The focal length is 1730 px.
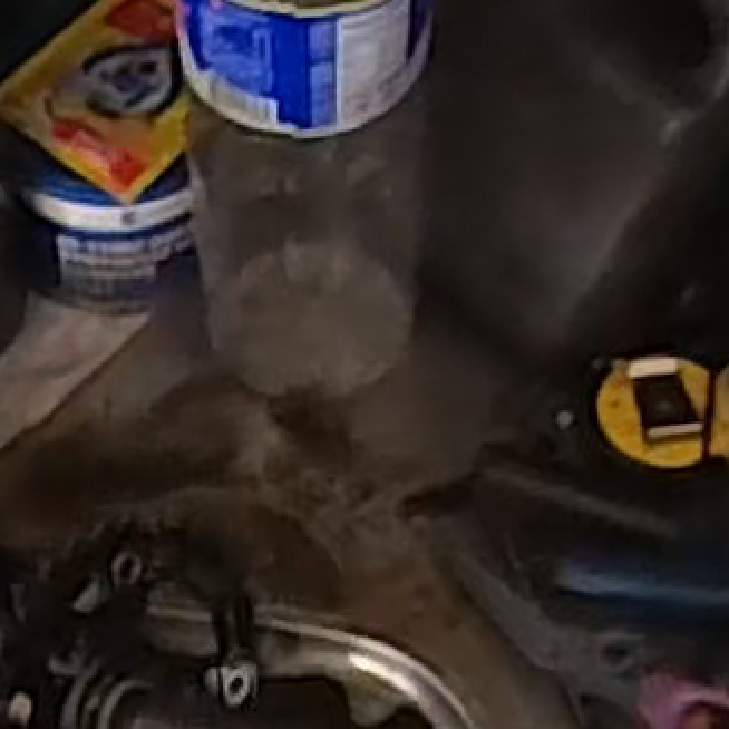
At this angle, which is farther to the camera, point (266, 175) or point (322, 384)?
point (322, 384)

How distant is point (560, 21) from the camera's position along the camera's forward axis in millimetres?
639

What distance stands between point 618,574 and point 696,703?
0.218 feet

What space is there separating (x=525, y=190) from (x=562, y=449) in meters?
0.110

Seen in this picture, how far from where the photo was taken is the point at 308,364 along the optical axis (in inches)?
28.81

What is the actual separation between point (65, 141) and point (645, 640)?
29.0cm

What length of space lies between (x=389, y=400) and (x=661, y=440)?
0.113 m

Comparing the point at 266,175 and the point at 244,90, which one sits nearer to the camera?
the point at 244,90

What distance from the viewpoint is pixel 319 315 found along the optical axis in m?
0.741

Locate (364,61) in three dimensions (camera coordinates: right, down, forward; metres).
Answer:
(0.000, -0.096, 0.548)

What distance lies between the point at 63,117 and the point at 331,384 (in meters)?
0.158

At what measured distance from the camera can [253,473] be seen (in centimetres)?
70.6

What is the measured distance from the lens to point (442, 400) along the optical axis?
2.363 feet

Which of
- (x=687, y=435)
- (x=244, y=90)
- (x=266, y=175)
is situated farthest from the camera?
(x=687, y=435)

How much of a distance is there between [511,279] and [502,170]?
45 mm

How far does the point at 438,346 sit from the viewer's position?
73.0 cm

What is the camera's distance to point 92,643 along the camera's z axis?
56.8 cm

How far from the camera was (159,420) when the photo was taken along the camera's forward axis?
0.716m

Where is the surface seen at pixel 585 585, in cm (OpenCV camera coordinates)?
(8.2, 8.2, 65.1)

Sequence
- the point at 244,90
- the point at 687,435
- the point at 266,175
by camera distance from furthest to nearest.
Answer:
the point at 687,435, the point at 266,175, the point at 244,90

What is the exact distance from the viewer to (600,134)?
0.644 metres

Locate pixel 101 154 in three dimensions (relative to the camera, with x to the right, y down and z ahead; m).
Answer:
(-0.103, -0.082, 0.669)

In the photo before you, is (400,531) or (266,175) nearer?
(266,175)
